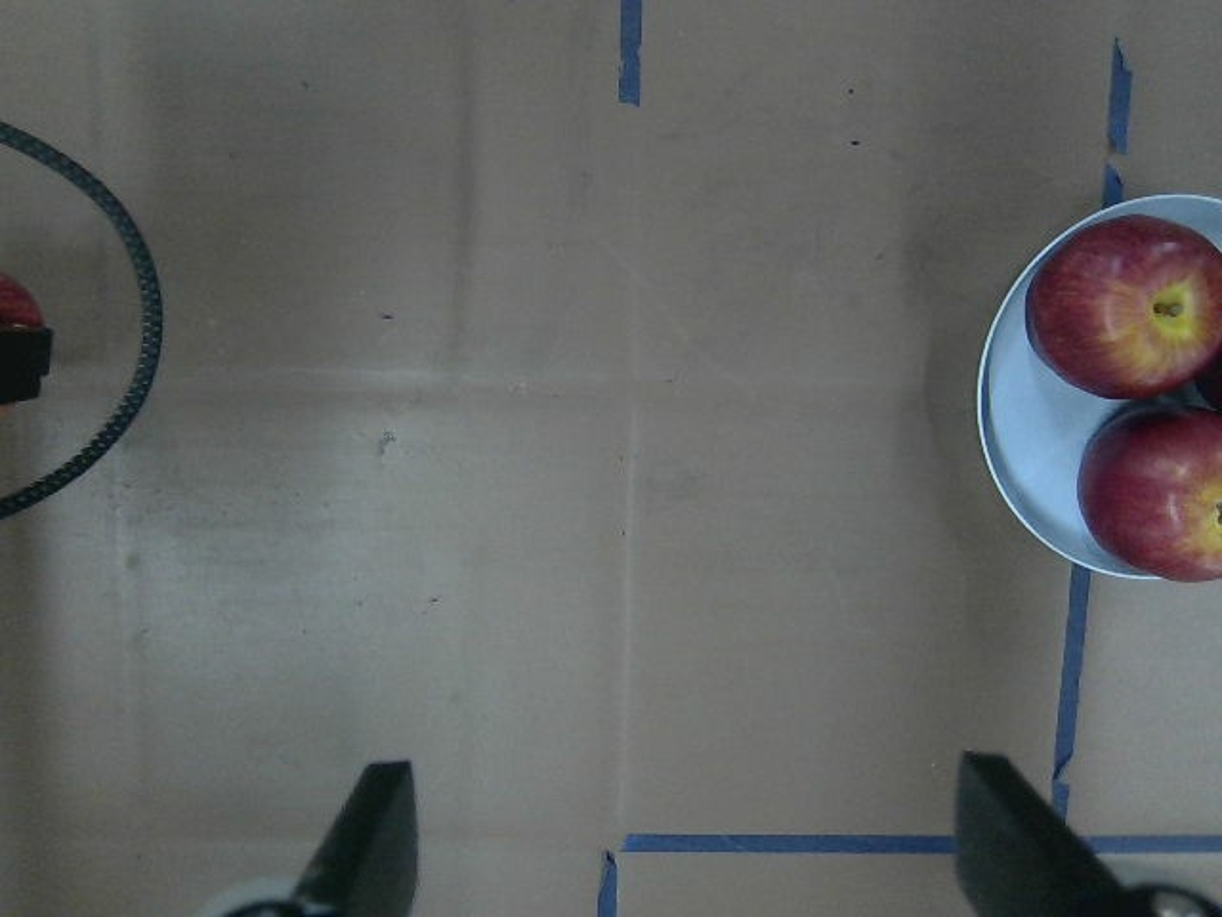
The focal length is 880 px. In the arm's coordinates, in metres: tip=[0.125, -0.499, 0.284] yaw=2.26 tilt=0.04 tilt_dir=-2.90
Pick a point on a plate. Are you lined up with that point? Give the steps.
Plate: pixel (1037, 421)
Going straight down, the gripper lands at: (633, 541)
Offset right in the picture ≈ 0.199 m
Offset up in the picture ≈ 0.058 m
Picture right, in the arm's axes = (cos(yaw), sin(yaw)) = (cos(2.26), sin(2.26)) = (-0.636, 0.772)
Picture up, in the arm's axes = (-sin(yaw), cos(yaw)) = (-0.772, -0.636)
Move = offset right · picture right + offset up · picture up = 0.199 · (-0.636, 0.772) + 0.058 · (-0.772, -0.636) = (-0.171, 0.117) m
Goal = tip + move = (0.125, -0.499) + (-0.171, 0.117) = (-0.046, -0.382) m
Length of the move = √((-0.171)² + 0.117²) = 0.207 m
Lined up (within 0.02 m)? 0.207 ≥ 0.02, so no
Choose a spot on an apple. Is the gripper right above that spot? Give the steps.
Apple: pixel (1127, 300)
Going straight down, the gripper lands at: (633, 541)
Offset right in the picture ≈ 0.203 m
Offset up in the picture ≈ 0.108 m
Picture right, in the arm's axes = (cos(yaw), sin(yaw)) = (cos(2.26), sin(2.26)) = (-0.636, 0.772)
Picture up, in the arm's axes = (-sin(yaw), cos(yaw)) = (-0.772, -0.636)
Move = offset right · picture right + offset up · picture up = 0.203 · (-0.636, 0.772) + 0.108 · (-0.772, -0.636) = (-0.212, 0.088) m
Goal = tip + move = (0.125, -0.499) + (-0.212, 0.088) = (-0.087, -0.411) m
Length of the move = √((-0.212)² + 0.088²) = 0.230 m
Lined up (within 0.02 m)? 0.230 ≥ 0.02, so no
